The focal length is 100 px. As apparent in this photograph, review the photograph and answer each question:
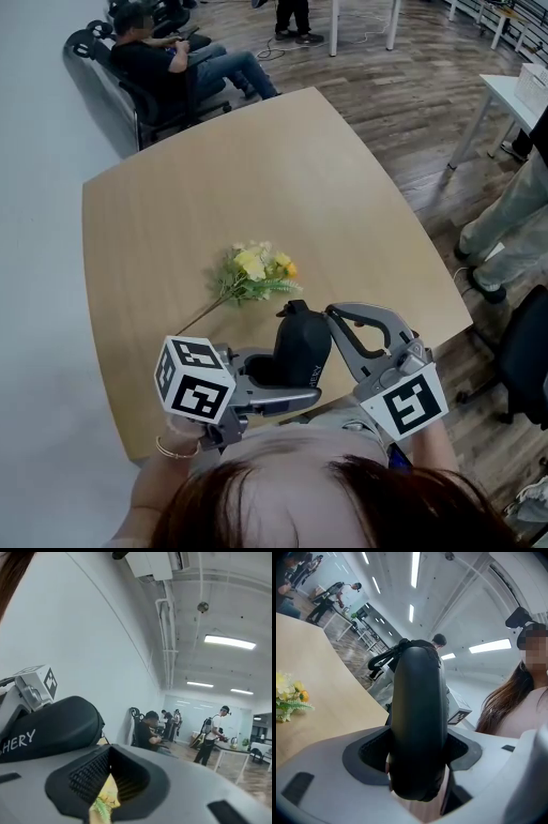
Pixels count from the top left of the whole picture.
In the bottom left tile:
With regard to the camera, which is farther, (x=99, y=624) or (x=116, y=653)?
(x=116, y=653)

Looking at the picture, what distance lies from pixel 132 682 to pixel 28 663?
5.020ft

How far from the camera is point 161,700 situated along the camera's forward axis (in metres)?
5.478

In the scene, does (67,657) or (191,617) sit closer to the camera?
(67,657)

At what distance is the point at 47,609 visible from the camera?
398mm

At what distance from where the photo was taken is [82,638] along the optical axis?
2.343 feet

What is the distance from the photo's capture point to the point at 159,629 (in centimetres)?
276.8

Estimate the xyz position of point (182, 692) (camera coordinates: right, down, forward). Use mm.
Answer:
(2451, 229, 5345)

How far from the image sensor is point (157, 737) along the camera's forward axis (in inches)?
60.97

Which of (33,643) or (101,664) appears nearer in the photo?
(33,643)

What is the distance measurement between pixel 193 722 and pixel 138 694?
3.917m

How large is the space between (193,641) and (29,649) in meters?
3.972

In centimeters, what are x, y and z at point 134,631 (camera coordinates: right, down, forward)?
(0.7, -94.9, 164.1)

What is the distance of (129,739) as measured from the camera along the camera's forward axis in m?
2.128

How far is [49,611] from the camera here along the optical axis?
0.414 meters

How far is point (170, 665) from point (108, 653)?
9.053 ft

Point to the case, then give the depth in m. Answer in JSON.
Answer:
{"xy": [40, 724], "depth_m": 0.060}

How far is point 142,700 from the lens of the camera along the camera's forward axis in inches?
98.28
